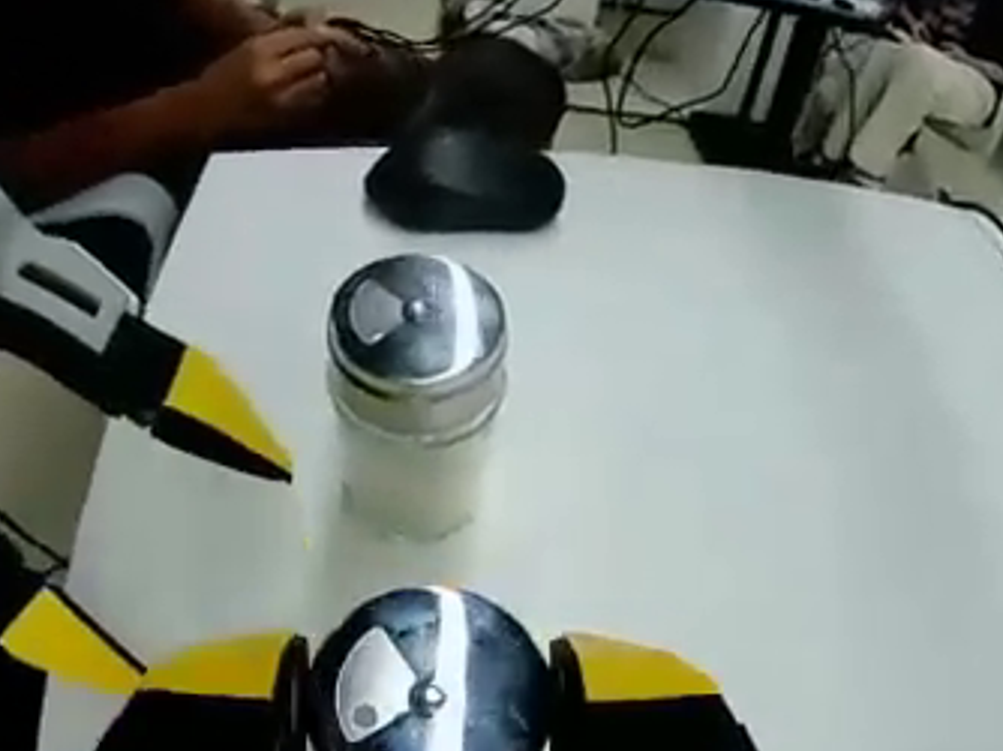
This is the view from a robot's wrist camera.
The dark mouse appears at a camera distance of 30.6 cm.
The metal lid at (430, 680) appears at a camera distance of 10.3 cm.
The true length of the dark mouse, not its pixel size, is 10.1 cm.
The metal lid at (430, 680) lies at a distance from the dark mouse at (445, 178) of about 25.0 cm.
